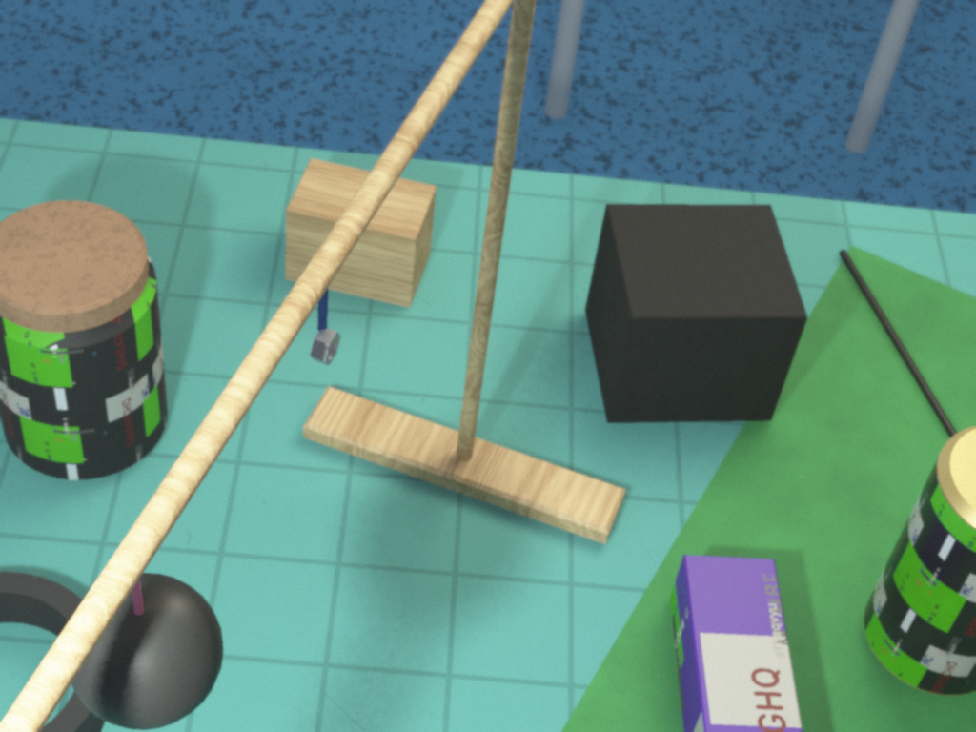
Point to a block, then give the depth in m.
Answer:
(381,247), 0.826 m

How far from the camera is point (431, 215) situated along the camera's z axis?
33.58 inches

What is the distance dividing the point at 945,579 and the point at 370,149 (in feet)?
4.262

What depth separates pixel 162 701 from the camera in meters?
0.388

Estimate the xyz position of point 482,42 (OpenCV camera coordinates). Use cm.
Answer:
(-0.2, -10.8, 52.1)

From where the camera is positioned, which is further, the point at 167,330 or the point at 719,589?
the point at 167,330

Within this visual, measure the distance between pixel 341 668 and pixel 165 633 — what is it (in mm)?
320

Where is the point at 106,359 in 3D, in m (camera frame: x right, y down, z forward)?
(-0.169, -0.003, 0.695)

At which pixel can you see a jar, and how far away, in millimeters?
(79,341), 682 millimeters

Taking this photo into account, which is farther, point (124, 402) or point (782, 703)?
point (124, 402)

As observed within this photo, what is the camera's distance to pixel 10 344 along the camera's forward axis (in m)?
0.685

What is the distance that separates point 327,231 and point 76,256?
16.8 cm

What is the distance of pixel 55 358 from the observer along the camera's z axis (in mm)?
685

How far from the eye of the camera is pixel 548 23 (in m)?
2.075

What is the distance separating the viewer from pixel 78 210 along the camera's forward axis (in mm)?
711

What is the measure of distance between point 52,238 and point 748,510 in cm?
35.8

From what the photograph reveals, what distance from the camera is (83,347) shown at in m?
0.683

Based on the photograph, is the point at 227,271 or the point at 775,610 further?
the point at 227,271

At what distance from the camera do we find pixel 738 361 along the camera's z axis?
783 millimetres
